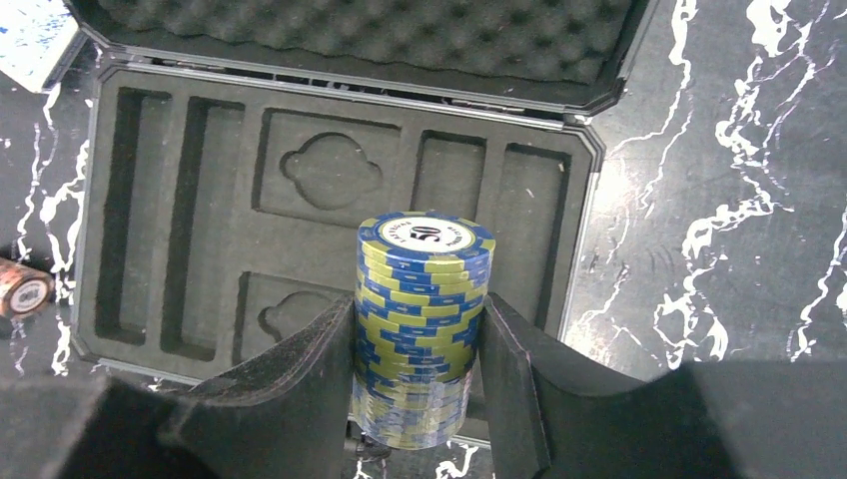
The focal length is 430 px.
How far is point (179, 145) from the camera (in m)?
0.28
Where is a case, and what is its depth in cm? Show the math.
Location: (298, 117)
Edge pixels: (87, 191), (590, 191)
Span in pixels = 590 - 87 = 503 px
Actual span ≈ 33.1 cm
Depth = focal length × actual span / span in pixels = 430 × 33.1 / 503 = 28.3 cm
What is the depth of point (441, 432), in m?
0.14
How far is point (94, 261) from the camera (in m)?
0.30
